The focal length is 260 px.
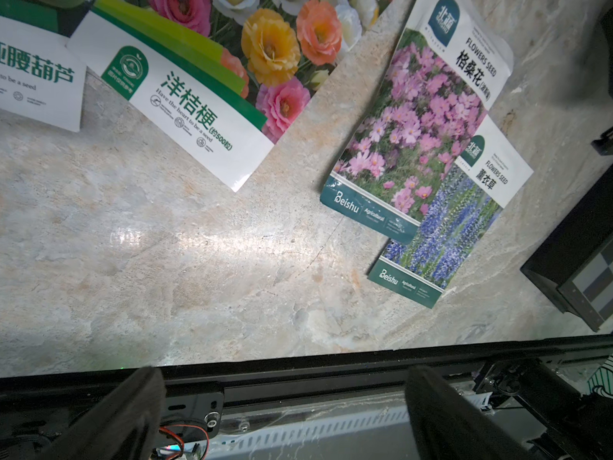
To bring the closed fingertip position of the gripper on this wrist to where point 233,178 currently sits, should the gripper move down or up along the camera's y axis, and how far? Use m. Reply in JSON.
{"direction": "up", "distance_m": 0.087}

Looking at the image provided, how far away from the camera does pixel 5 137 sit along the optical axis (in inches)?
5.19

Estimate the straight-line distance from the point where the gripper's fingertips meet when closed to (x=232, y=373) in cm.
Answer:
19.3

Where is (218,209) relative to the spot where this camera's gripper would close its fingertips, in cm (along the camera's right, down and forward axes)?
(-5.9, -6.6, 9.6)

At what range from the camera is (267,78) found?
6.64 inches

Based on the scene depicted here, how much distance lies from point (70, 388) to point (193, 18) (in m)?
0.277

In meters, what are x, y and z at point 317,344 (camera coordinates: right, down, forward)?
(0.011, 0.117, 0.284)

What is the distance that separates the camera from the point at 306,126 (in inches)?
7.56

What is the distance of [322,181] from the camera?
0.700 feet

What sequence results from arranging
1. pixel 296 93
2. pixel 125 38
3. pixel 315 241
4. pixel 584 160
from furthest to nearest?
pixel 584 160 > pixel 315 241 > pixel 296 93 > pixel 125 38

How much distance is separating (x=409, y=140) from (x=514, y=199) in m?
0.171

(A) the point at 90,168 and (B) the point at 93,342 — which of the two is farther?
(B) the point at 93,342

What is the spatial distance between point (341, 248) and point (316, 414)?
0.215m

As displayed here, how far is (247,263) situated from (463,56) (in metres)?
0.227

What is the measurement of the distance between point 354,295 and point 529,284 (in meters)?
0.280

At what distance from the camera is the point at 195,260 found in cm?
19.9

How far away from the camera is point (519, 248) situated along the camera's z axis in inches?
13.55

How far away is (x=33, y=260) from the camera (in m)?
0.158

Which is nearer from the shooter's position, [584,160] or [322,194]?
[322,194]

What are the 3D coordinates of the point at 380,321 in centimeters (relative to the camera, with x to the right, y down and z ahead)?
(8.4, 9.9, 30.6)

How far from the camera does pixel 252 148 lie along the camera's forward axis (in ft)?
0.597

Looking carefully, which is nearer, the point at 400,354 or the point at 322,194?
the point at 322,194

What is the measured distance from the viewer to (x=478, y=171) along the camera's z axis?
0.881 ft

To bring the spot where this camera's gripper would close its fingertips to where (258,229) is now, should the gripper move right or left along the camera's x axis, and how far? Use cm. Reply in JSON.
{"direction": "left", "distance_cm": 3.1}

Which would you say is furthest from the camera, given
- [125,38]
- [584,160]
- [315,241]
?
[584,160]

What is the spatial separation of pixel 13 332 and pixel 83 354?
0.158 ft

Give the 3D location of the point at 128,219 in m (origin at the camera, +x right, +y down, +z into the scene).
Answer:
(-0.125, -0.007, 0.170)
